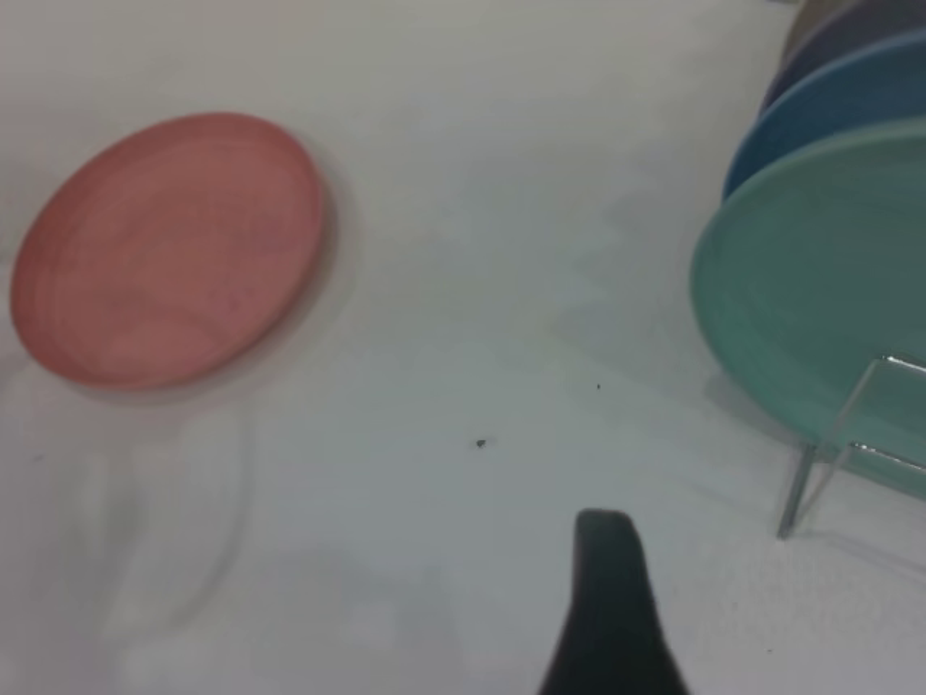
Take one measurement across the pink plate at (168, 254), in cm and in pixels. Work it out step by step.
Actual span ≈ 20.9 cm
Opposite edges: (27, 348), (310, 160)
Span in the image = √((310 − 27)² + (348 − 160)²) = 340 px
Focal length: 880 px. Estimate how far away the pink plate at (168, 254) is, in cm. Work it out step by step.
Depth = focal length × actual span / span in the image = 880 × 20.9 / 340 = 54.1 cm
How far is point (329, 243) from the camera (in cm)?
54.3
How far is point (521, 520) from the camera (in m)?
0.421
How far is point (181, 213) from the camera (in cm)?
58.6
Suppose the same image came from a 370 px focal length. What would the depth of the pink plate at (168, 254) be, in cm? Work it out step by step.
Depth = focal length × actual span / span in the image = 370 × 20.9 / 340 = 22.7 cm
